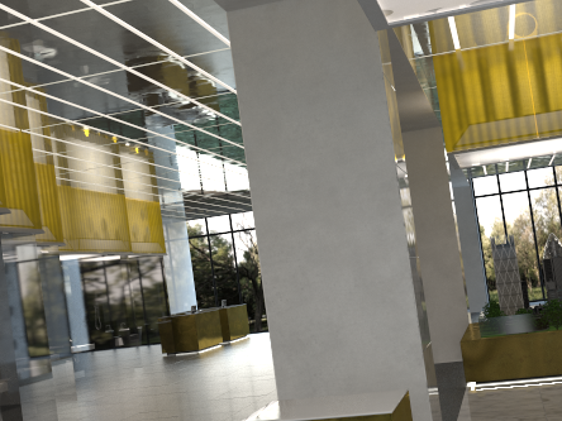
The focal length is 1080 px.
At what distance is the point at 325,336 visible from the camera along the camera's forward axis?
468 inches

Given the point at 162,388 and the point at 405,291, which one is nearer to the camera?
the point at 405,291

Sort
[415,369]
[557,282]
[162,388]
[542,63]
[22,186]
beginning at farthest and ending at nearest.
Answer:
[162,388] → [557,282] → [22,186] → [542,63] → [415,369]

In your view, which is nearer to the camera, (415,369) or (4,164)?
(415,369)

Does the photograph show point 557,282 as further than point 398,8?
Yes

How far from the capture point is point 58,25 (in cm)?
1372

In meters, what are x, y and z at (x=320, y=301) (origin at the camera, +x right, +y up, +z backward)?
(0.41, -1.00, -11.92)

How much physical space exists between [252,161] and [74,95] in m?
7.11

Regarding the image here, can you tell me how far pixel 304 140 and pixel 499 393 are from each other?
8118 mm

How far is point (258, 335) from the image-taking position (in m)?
49.4

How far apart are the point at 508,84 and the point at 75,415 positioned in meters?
11.0

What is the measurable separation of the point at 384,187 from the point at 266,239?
4.58ft

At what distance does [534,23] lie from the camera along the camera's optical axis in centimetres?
1815

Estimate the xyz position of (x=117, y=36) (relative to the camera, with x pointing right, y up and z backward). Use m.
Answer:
(-2.25, 2.39, -14.71)

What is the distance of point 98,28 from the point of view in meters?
14.2

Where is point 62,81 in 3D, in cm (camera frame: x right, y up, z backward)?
(-350, 207, -1709)

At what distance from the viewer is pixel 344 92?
39.2 ft

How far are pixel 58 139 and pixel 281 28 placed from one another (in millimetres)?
11835

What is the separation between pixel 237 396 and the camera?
22784mm

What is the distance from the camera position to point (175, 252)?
50340 mm

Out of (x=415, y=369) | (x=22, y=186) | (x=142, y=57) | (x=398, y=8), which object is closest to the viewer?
(x=398, y=8)

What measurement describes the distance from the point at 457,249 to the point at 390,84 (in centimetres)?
1309

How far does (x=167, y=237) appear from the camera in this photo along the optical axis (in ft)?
162
